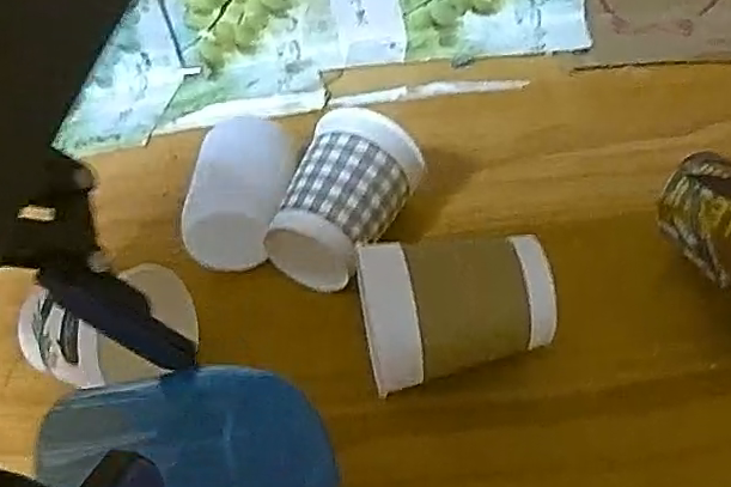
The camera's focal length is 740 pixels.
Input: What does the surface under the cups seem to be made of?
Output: Wood, or something wood-look.
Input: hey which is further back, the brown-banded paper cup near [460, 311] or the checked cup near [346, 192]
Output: The checked cup is deeper.
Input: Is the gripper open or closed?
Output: I can't tell, because only part of the dark arm is visible and its fingers aren't clearly shown.
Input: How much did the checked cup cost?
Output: Can't tell from the photo.
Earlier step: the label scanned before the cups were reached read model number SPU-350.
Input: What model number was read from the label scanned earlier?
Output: The model number read was SPU-350.
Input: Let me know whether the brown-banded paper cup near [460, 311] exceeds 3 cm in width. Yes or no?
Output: Yes
